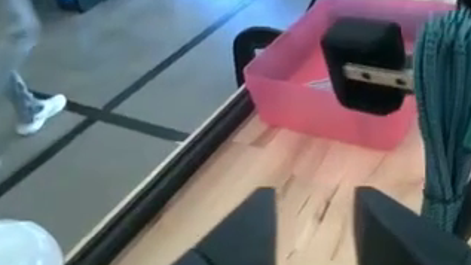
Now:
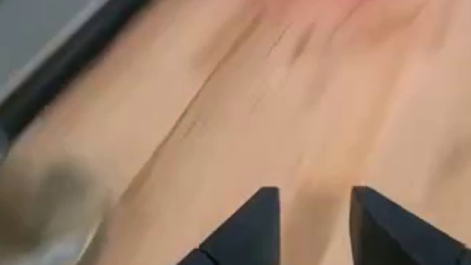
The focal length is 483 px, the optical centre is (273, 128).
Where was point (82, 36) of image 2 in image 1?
[140, 204]
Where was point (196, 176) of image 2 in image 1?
out of view
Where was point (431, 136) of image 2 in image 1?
out of view
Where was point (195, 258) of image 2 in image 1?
on the gripper
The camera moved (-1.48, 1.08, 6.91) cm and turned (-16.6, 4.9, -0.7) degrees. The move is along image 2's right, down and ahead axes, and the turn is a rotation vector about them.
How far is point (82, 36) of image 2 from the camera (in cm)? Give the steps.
In image 1: (140, 204)
Lens distortion: small
Corrected for the turn = (140, 204) rotated by (16.6, -4.9, 0.7) degrees = (95, 61)
Shift in y = 61 - 36 = 25 px
Pixels from centre = 61 - 128 = -67 px
Depth = (focal length × move down - pixels from centre × move ahead) / shift = (483 × 1.08 - (-67) × 6.91) / 25 = (521.64 - (-462.97)) / 25 = 984.61 / 25 = 39.4 cm
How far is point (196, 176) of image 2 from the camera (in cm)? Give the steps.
In image 1: out of view, so can't triangulate
Depth by eye ≈ 31.7 cm
